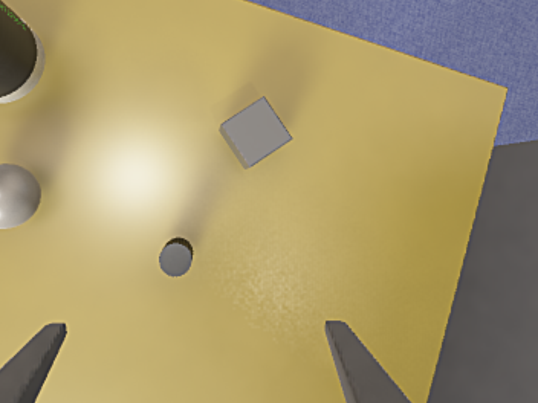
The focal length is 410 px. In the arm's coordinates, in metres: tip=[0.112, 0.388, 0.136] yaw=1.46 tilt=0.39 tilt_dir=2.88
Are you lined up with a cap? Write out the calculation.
Cap: pixel (176, 257)
Where the gripper would land: (199, 243)
Offset right in the image ≈ -0.015 m
Offset up in the image ≈ -0.004 m
Image right, in the arm's axes = (cos(yaw), sin(yaw)) = (cos(1.46), sin(1.46)) = (0.111, 0.994)
Image up, in the arm's axes = (-sin(yaw), cos(yaw)) = (-0.994, 0.111)
Move = offset right · image right + offset up · image up = -0.015 · (0.111, 0.994) + (-0.004) · (-0.994, 0.111) = (0.002, -0.015) m
Target = tip + move = (0.112, 0.388) + (0.002, -0.015) = (0.114, 0.373) m
Length of the move = √(0.002² + (-0.015)²) = 0.015 m
Lined up (within 0.02 m)? 0.015 < 0.02, so yes
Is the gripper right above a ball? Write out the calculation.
Ball: pixel (3, 196)
Where the gripper would land: (199, 243)
Offset right in the image ≈ -0.119 m
Offset up in the image ≈ 0.037 m
Image right, in the arm's axes = (cos(yaw), sin(yaw)) = (cos(1.46), sin(1.46)) = (0.111, 0.994)
Image up, in the arm's axes = (-sin(yaw), cos(yaw)) = (-0.994, 0.111)
Move = offset right · image right + offset up · image up = -0.119 · (0.111, 0.994) + 0.037 · (-0.994, 0.111) = (-0.050, -0.114) m
Target = tip + move = (0.112, 0.388) + (-0.050, -0.114) = (0.062, 0.274) m
Length of the move = √((-0.050)² + (-0.114)²) = 0.124 m
Lined up (within 0.02 m)? 0.124 ≥ 0.02, so no
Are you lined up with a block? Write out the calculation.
Block: pixel (254, 133)
Where the gripper would land: (199, 243)
Offset right in the image ≈ 0.037 m
Offset up in the image ≈ 0.075 m
Image right, in the arm's axes = (cos(yaw), sin(yaw)) = (cos(1.46), sin(1.46)) = (0.111, 0.994)
Image up, in the arm's axes = (-sin(yaw), cos(yaw)) = (-0.994, 0.111)
Move = offset right · image right + offset up · image up = 0.037 · (0.111, 0.994) + 0.075 · (-0.994, 0.111) = (-0.070, 0.045) m
Target = tip + move = (0.112, 0.388) + (-0.070, 0.045) = (0.042, 0.433) m
Length of the move = √((-0.070)² + 0.045²) = 0.083 m
Lined up (within 0.02 m)? 0.083 ≥ 0.02, so no
